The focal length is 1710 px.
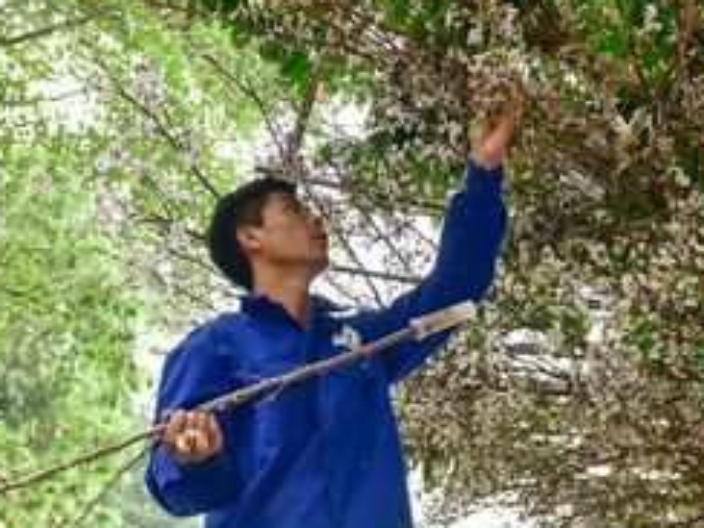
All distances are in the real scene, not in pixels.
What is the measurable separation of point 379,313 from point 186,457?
0.72 m

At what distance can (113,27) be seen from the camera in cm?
1238

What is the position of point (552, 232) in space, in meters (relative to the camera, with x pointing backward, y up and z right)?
(-4.27, 0.08, 0.50)

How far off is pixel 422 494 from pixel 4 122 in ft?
29.2

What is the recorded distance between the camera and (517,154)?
4149mm

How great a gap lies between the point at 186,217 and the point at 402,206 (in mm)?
1141

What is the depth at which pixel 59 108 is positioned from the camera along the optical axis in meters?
14.2

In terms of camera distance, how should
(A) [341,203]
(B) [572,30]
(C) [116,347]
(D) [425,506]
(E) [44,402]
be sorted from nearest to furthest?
(B) [572,30] → (A) [341,203] → (D) [425,506] → (C) [116,347] → (E) [44,402]

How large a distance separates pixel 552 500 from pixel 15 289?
8.04m

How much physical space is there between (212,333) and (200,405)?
0.80 feet

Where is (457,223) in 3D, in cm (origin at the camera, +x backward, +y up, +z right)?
(-379, 9, 23)

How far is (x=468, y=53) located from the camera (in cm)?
393

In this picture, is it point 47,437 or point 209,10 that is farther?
point 47,437

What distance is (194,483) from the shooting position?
3619 mm

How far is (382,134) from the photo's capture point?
15.0ft

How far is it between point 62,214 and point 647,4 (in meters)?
9.16

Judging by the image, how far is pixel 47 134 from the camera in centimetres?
1404

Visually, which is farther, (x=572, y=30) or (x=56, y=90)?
(x=56, y=90)

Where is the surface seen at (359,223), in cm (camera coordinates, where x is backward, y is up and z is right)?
(-482, 11, 2)

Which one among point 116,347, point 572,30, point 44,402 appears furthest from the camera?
point 44,402

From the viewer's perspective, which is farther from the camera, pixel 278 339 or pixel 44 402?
pixel 44 402

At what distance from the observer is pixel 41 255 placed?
1279 cm

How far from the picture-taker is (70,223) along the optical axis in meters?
11.8
